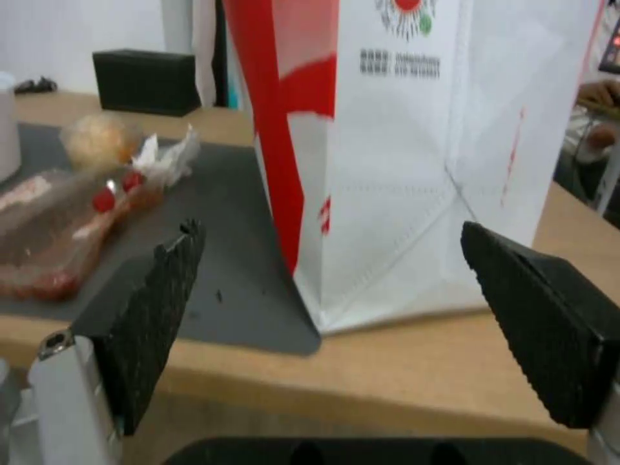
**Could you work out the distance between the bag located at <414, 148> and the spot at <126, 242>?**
29.9 cm

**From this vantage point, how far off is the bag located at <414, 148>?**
21.8 cm

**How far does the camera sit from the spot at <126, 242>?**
33.4 cm

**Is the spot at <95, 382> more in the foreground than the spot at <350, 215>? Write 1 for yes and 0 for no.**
1

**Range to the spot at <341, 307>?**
25.0 cm

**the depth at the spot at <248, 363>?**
23.4 cm

